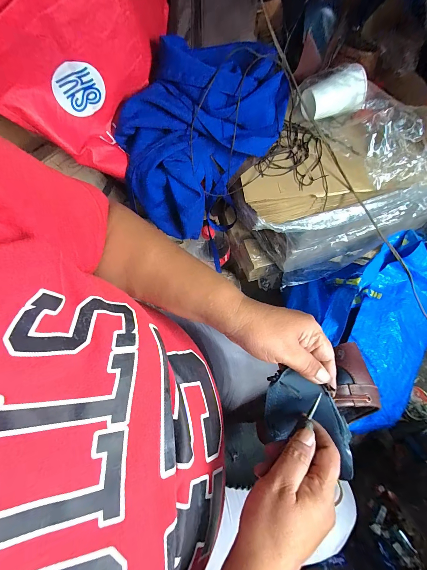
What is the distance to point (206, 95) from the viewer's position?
37.6 centimetres

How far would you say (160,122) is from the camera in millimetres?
391

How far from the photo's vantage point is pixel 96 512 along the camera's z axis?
0.14 metres

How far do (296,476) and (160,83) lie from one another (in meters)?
0.50

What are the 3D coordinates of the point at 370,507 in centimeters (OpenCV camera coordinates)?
(38.1, 53.8, 63.2)

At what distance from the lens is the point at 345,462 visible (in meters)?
0.27

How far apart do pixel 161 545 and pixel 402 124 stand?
0.56 meters

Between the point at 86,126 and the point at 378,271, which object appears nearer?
the point at 86,126

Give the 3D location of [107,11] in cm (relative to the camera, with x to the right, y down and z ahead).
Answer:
(-12.0, -31.0, 29.6)

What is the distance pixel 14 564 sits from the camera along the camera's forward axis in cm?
11.7

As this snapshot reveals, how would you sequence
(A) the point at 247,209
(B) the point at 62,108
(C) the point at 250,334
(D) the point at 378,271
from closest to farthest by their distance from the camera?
(C) the point at 250,334 < (B) the point at 62,108 < (A) the point at 247,209 < (D) the point at 378,271

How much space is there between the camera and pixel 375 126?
0.43m

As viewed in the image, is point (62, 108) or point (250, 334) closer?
point (250, 334)

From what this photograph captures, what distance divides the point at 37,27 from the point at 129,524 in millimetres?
439

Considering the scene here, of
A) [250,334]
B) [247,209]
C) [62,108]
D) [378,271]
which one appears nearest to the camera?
[250,334]

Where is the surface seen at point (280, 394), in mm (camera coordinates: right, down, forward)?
(71, 116, 276)

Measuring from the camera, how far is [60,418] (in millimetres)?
147

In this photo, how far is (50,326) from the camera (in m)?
0.16

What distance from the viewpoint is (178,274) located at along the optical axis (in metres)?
0.27

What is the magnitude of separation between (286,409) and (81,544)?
0.684 feet

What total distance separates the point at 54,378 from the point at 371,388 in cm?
35.0
